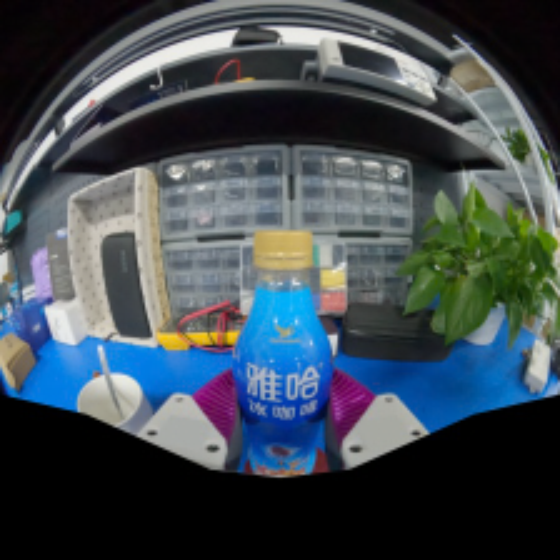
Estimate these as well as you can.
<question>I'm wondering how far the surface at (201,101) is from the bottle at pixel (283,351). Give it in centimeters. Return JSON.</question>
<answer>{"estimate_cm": 36.2}</answer>
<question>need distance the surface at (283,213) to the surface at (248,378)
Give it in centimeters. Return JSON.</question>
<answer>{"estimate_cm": 36.4}</answer>
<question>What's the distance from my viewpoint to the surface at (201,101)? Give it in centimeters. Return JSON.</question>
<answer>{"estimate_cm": 23.4}</answer>
